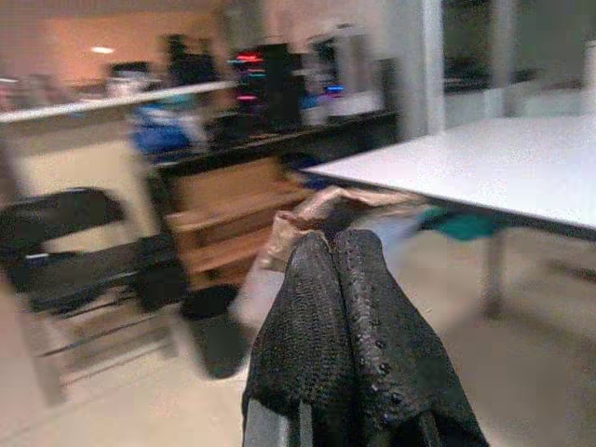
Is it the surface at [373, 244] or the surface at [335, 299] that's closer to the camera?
From the camera's viewpoint, the closer of the surface at [373, 244] and the surface at [335, 299] is the surface at [335, 299].

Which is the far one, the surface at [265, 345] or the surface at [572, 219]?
Of the surface at [265, 345] and the surface at [572, 219], the one sitting further away is the surface at [572, 219].

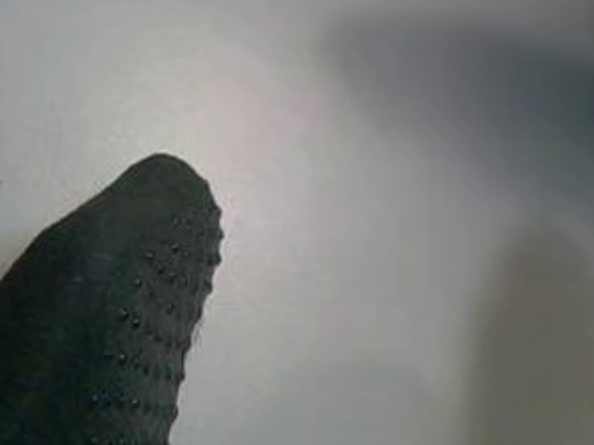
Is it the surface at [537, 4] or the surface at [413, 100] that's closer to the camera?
From the camera's viewpoint, the closer of the surface at [537, 4] and the surface at [413, 100] is the surface at [413, 100].

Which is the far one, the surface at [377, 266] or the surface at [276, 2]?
Of the surface at [377, 266] and the surface at [276, 2], the one sitting further away is the surface at [276, 2].

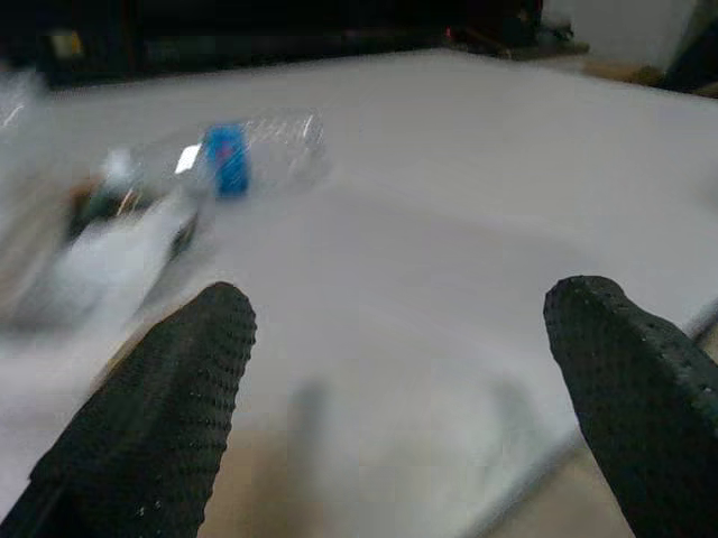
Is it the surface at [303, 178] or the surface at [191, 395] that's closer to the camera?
From the camera's viewpoint, the closer of the surface at [303, 178] and the surface at [191, 395] is the surface at [191, 395].

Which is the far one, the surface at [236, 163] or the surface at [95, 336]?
Of the surface at [236, 163] and the surface at [95, 336], the one sitting further away is the surface at [236, 163].

